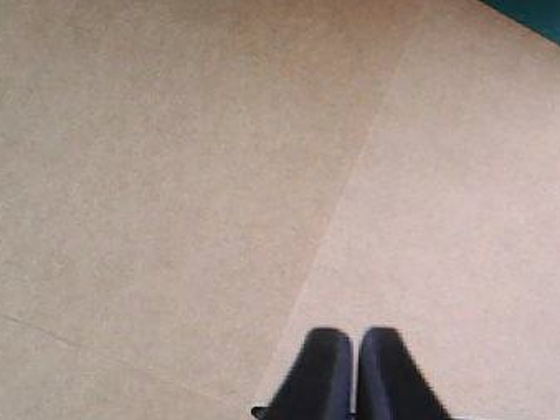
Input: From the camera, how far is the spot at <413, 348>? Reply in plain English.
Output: Depth: 0.259 m.
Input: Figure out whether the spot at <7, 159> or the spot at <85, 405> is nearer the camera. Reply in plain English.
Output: The spot at <85, 405> is nearer.
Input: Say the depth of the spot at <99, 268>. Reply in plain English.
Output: Roughly 0.289 m from the viewpoint.
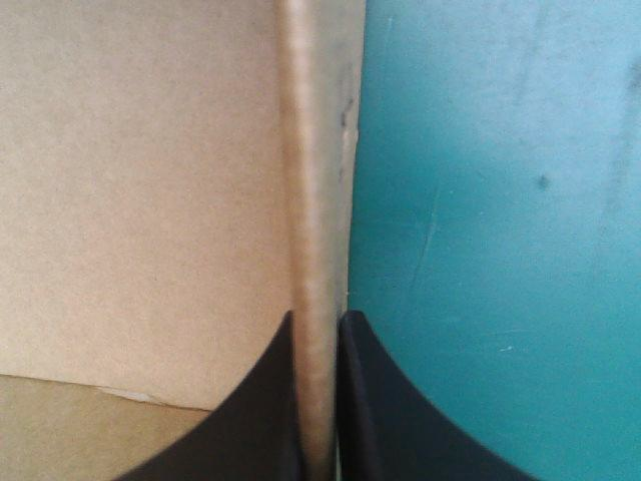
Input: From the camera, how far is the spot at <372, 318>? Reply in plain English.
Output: Depth: 0.178 m.
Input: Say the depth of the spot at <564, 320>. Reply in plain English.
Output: Roughly 0.167 m from the viewpoint.
